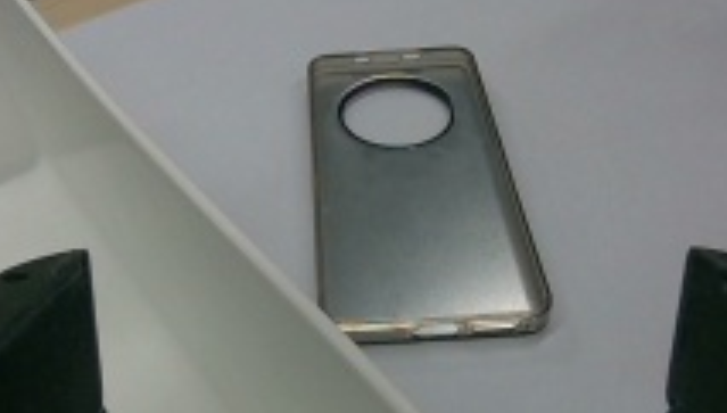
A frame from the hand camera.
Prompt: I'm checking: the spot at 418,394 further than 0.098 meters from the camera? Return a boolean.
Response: true

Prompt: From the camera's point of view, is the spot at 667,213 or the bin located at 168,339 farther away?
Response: The spot at 667,213, by depth.

